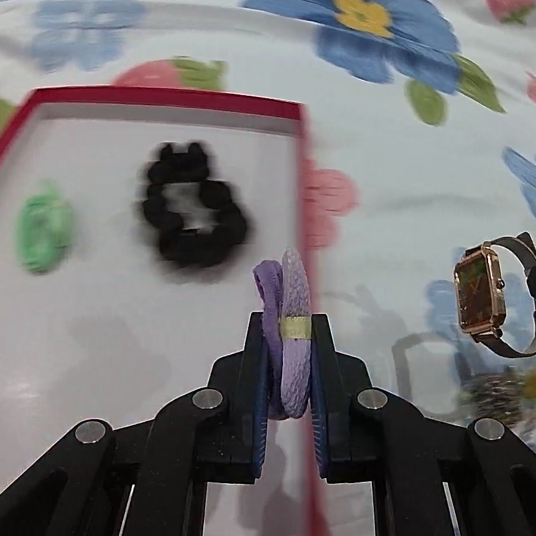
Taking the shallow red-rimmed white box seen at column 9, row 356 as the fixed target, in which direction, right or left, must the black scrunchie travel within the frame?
Left.
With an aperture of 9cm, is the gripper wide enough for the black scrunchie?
Yes.
